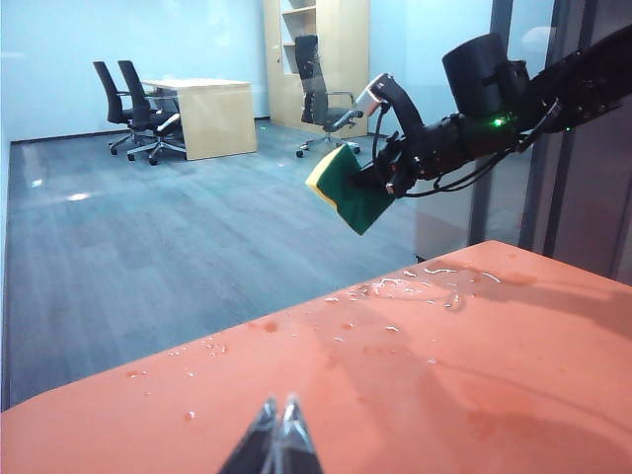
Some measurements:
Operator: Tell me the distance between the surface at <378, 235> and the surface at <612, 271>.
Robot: 187.4 centimeters.
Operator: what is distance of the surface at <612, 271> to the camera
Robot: 80.4 centimeters.
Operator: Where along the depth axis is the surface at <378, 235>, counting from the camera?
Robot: 266.7 centimeters.
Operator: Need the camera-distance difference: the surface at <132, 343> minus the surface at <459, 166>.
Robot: 120.1 centimeters.
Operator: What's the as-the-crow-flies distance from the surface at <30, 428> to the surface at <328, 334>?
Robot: 29.5 centimeters.
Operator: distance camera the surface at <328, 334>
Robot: 51.6 centimeters.
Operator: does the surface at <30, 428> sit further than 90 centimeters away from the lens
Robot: No.
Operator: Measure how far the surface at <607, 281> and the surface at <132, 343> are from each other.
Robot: 159.7 centimeters.
